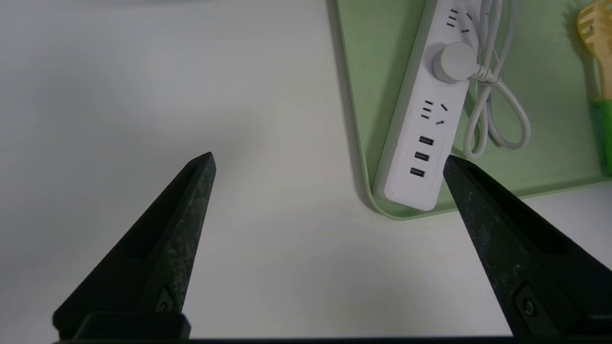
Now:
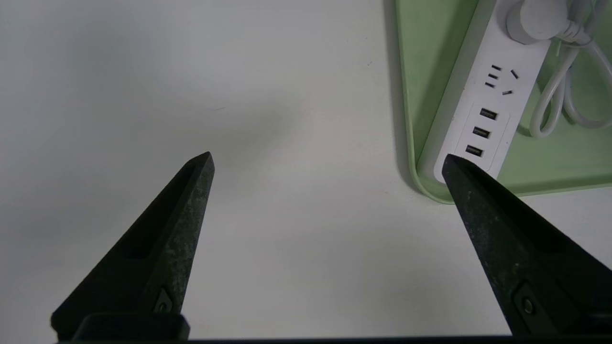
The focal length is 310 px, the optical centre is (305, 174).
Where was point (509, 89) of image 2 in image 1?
[441, 119]
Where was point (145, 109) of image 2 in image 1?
[123, 149]
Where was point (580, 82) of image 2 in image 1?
[500, 111]
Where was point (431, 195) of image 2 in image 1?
[386, 213]
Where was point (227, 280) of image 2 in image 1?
[204, 306]
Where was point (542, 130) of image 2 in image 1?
[474, 151]
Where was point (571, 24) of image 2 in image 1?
[480, 67]
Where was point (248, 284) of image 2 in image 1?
[225, 309]
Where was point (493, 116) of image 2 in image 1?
[430, 142]
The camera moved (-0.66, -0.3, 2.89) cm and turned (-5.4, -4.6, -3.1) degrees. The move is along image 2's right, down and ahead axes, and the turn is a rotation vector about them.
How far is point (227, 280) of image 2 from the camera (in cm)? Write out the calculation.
Same point in image 1: (204, 306)
Lens distortion: small
Corrected for the turn = (204, 306) rotated by (5.4, 4.6, 3.1) degrees = (228, 266)
Parallax in y = 266 - 280 = -14 px
Pixels from centre = 266 - 174 = 92 px
Depth = (focal length · move down - pixels from centre · move ahead) / parallax = (310 · (-0.3) - 92 · 2.89) / (-14) = (-93 - 265.88) / (-14) = -358.88 / (-14) = 25.6 cm
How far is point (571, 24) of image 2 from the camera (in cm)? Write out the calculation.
Same point in image 1: (480, 67)
Lens distortion: small
Corrected for the turn = (480, 67) rotated by (5.4, 4.6, 3.1) degrees = (529, 38)
Parallax in x = 529 - 571 = -42 px
Pixels from centre = 529 - 305 = 224 px
Depth = (focal length · move right - pixels from centre · move ahead) / parallax = (310 · (-0.66) - 224 · 2.89) / (-42) = (-204.6 - 647.36) / (-42) = -851.96 / (-42) = 20.3 cm
